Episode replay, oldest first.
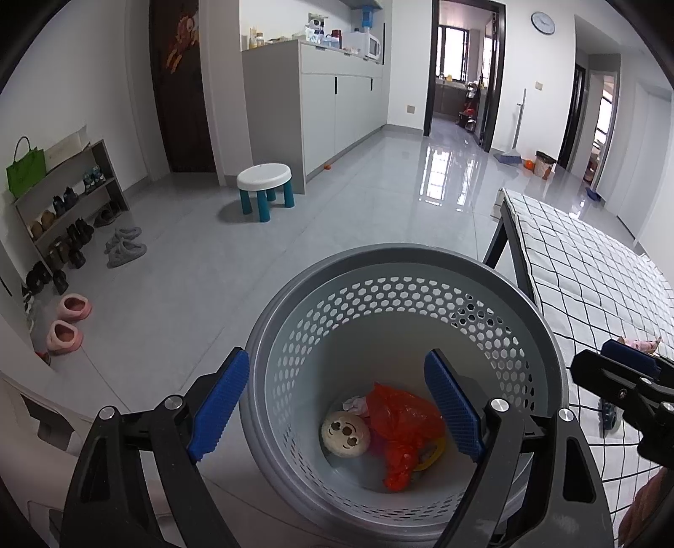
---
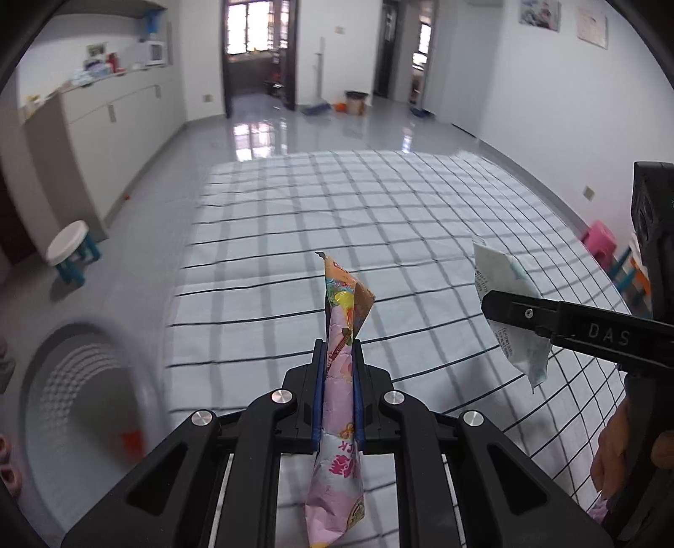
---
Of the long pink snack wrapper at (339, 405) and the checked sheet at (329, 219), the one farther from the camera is the checked sheet.
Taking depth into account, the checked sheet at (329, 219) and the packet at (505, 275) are 225 millimetres apart.
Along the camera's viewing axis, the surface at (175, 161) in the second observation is 1505 millimetres out.
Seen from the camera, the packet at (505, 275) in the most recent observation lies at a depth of 134 millimetres.
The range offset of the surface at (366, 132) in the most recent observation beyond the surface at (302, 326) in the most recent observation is 1833 millimetres.
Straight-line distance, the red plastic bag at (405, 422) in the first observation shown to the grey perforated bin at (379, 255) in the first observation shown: 204 millimetres.
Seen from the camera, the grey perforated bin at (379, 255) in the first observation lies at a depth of 255 millimetres.
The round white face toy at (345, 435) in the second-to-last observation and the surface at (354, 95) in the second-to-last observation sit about 1982 millimetres from each other.
